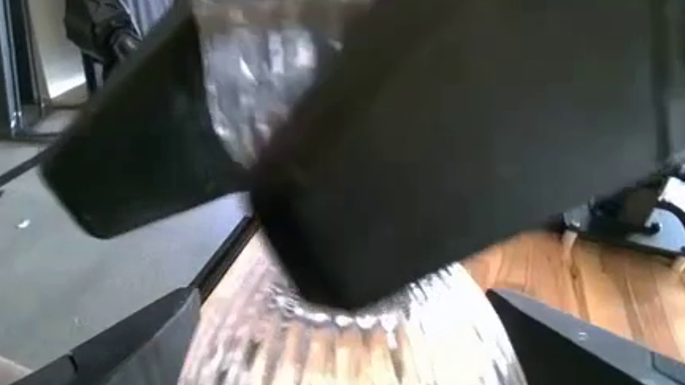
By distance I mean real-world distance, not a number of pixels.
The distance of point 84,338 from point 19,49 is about 166.1 centimeters.
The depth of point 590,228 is 55.7 centimeters.
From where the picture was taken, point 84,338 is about 134.6 centimeters away.
